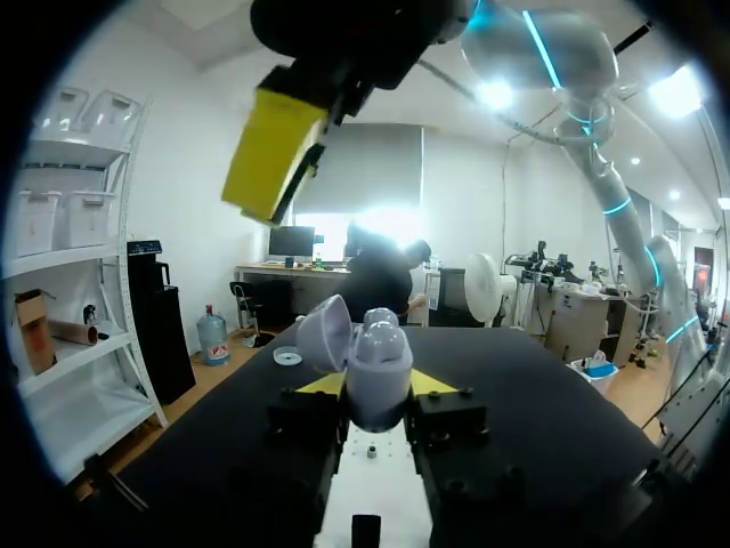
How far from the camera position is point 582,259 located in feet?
7.690

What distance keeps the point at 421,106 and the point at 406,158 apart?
0.656m

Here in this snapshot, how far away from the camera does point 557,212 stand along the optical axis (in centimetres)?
234.8

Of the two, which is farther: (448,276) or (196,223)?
(196,223)

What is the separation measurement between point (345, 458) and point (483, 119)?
2.953 m

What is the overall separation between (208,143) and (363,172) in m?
1.737

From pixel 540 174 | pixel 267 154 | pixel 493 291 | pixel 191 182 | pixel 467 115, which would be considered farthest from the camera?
pixel 540 174

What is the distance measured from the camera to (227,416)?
0.244 meters

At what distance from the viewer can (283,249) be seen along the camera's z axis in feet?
8.037

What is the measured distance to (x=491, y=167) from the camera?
2445 millimetres

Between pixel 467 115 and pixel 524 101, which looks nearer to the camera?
pixel 524 101

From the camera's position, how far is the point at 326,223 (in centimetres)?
269.3

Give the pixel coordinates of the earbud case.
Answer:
(379, 368)

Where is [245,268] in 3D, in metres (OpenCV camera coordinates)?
(-1.269, -0.104, 2.100)

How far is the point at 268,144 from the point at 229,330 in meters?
2.616

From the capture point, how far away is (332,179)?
8.602 ft

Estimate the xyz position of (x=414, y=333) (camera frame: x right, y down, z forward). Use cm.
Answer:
(10.2, 14.4, 61.9)

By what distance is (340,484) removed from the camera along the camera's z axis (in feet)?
0.547
